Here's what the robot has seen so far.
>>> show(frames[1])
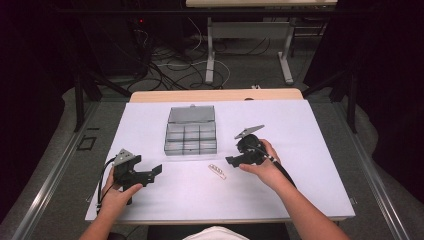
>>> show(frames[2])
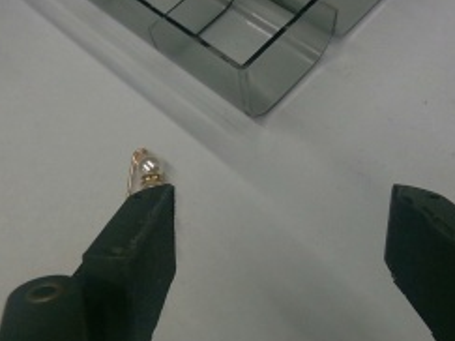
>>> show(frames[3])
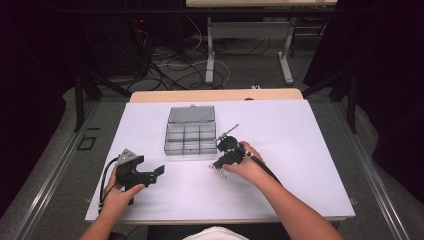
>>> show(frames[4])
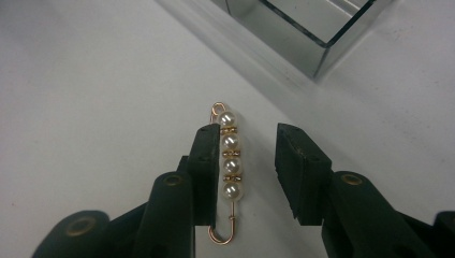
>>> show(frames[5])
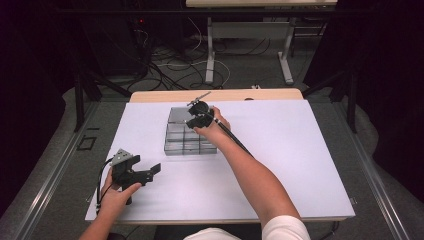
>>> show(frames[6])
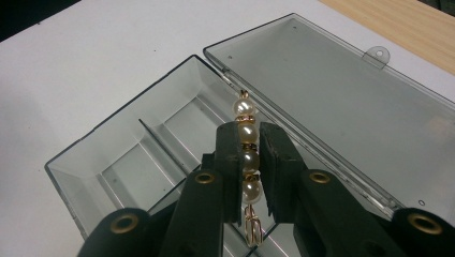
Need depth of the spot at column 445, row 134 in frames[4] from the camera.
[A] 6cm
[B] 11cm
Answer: B
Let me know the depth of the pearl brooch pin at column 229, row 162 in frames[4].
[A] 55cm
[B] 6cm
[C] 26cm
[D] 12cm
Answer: D
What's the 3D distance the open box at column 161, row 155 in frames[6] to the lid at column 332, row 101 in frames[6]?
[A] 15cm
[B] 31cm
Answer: A
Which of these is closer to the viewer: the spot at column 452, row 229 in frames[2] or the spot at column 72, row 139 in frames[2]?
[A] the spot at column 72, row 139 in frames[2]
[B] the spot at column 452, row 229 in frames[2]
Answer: B
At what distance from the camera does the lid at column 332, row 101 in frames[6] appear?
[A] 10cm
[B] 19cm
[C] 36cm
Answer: B
